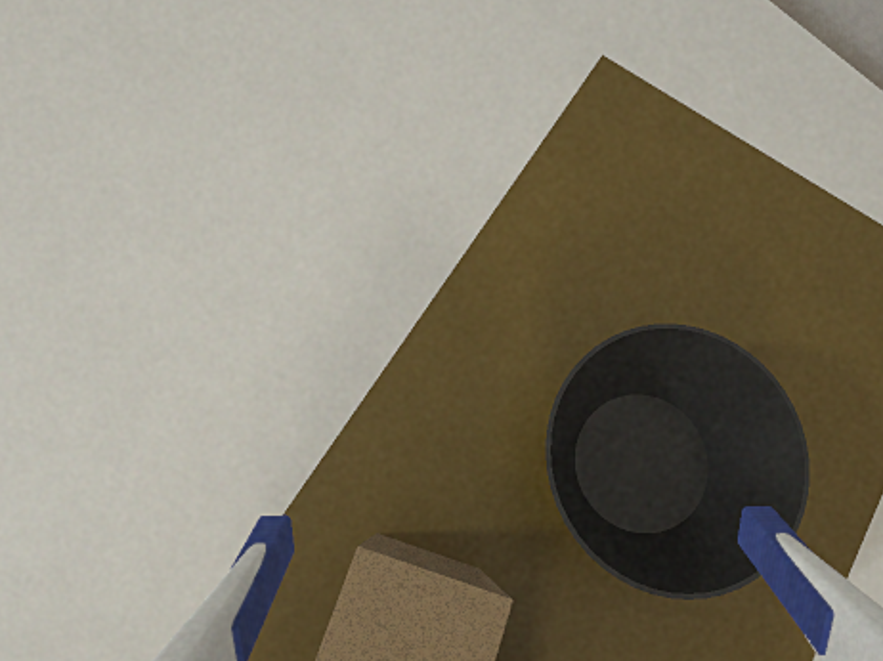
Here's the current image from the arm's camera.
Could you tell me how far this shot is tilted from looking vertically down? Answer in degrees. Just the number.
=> 17
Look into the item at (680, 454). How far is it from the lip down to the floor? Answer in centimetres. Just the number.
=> 5.1
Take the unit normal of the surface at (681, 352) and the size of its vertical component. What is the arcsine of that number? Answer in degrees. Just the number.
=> 26
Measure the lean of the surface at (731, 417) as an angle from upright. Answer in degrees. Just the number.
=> 27
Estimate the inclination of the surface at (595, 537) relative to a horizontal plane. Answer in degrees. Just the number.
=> 63
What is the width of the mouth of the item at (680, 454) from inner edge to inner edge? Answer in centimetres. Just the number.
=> 13.0
